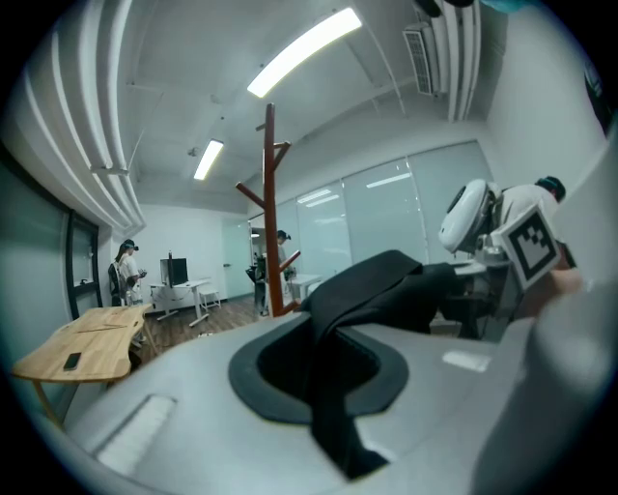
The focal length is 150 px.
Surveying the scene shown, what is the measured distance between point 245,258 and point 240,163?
102.75 inches

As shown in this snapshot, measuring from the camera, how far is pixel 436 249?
160.3 cm

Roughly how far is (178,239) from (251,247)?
2.023 m

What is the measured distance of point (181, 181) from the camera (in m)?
2.940

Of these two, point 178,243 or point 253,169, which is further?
point 253,169

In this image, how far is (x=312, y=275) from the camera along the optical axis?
9.265ft

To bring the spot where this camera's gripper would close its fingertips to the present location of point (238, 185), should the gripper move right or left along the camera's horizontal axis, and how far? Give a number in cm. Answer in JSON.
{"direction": "left", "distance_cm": 18.6}

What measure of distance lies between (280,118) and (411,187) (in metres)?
2.404

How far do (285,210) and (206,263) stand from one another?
8.083ft

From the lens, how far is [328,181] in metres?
2.609

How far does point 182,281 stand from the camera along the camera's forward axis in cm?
223.9

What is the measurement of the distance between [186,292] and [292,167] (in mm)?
3819

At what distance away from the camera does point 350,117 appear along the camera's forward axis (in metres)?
2.267

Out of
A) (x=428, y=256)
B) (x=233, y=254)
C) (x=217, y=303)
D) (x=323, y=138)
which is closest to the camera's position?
(x=428, y=256)

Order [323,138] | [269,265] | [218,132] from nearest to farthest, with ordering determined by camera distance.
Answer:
1. [269,265]
2. [218,132]
3. [323,138]

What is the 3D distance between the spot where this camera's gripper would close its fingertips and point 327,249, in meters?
2.544

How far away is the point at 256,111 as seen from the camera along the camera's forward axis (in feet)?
5.893

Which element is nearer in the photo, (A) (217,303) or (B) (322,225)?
(B) (322,225)

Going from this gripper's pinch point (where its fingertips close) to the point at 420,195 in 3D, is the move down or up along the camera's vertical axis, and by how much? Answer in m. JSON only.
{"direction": "up", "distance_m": 0.724}

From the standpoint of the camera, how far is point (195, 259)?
3.088 metres

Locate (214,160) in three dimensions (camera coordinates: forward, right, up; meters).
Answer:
(2.779, -2.235, 1.923)

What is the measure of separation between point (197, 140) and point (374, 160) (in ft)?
10.563

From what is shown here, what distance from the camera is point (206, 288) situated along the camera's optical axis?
3164 millimetres

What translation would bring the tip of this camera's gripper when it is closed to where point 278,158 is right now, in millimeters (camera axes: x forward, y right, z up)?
(255, -97, 289)

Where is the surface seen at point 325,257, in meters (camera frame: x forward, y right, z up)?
(2.656, 0.278, -0.262)

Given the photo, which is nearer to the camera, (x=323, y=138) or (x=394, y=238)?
(x=394, y=238)

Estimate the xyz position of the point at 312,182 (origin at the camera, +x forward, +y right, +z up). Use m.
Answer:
(2.834, 0.033, 1.243)
